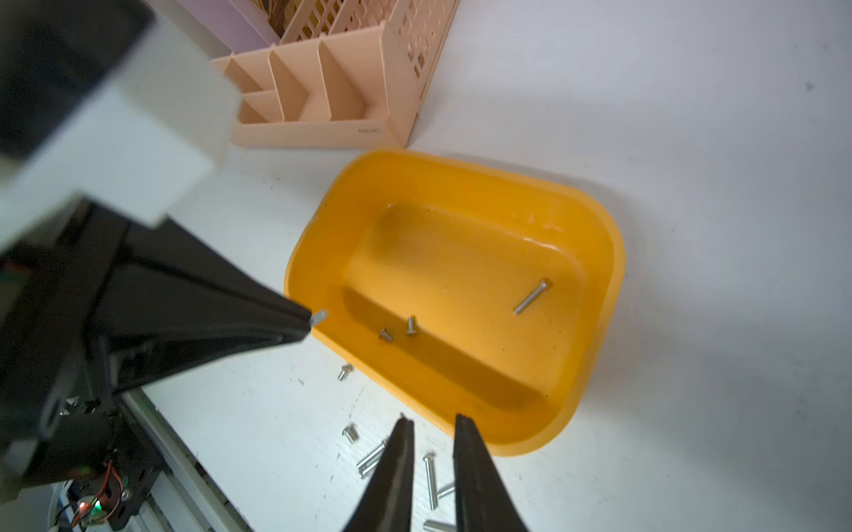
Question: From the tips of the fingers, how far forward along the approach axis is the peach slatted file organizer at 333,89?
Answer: 33.2 cm

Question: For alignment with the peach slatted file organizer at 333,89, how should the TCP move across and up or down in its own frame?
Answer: left by 11.3 cm, up by 10.3 cm

